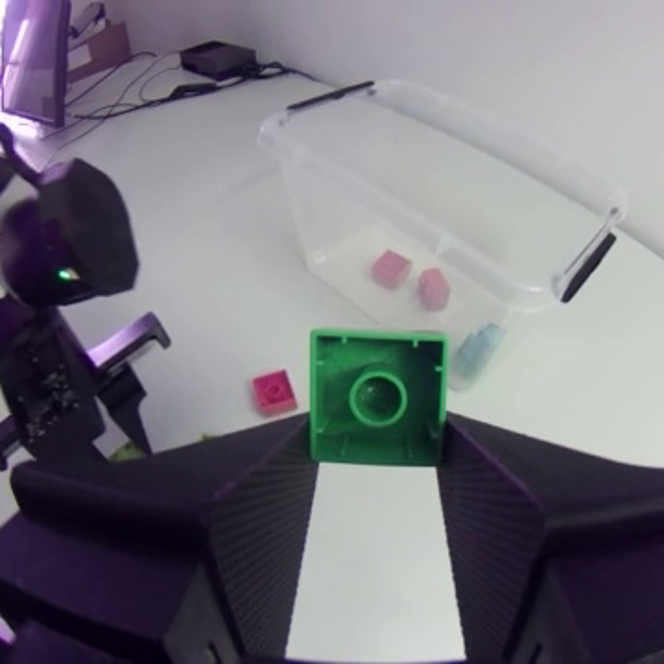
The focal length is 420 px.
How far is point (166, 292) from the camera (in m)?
0.436
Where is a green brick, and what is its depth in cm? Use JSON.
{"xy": [380, 369], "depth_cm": 9.6}
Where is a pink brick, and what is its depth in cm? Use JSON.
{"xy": [391, 266], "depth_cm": 32.4}
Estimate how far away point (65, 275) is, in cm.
14.6
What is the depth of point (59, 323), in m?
0.192
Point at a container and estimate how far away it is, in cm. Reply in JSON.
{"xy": [428, 192], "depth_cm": 46.5}
